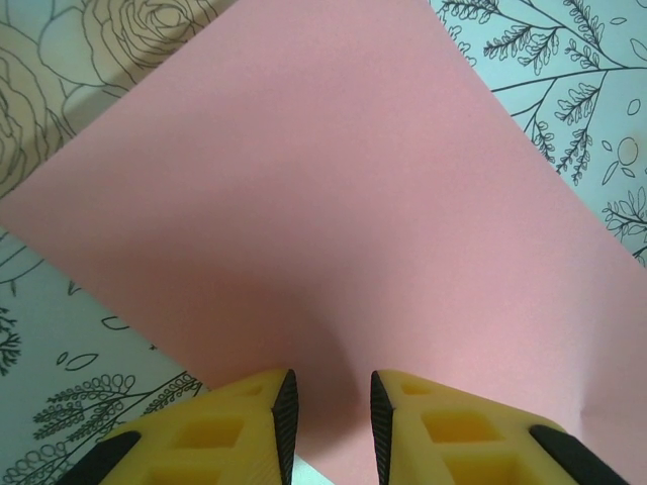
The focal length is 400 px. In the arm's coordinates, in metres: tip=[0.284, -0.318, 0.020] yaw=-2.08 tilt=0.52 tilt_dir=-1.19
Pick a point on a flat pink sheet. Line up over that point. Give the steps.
Flat pink sheet: at (324, 202)
Where the gripper would land: (321, 372)
Gap right in the image ~ 0.001 m
Gap up in the image ~ 0.044 m
Image right, in the arm's axes = (cos(yaw), sin(yaw)) = (cos(-2.08), sin(-2.08)) = (-0.487, -0.873)
Image up, in the arm's axes = (-sin(yaw), cos(yaw)) = (0.873, -0.487)
Move = gap right * image right + gap up * image up = 0.001 * (-0.487, -0.873) + 0.044 * (0.873, -0.487) = (0.038, -0.022) m
Target = tip + move = (0.284, -0.318) + (0.038, -0.022) = (0.322, -0.340) m
Length of the move = sqrt(0.038**2 + (-0.022)**2) = 0.044 m
Lined up to begin with (within 0.02 m)? 0.044 >= 0.02, so no
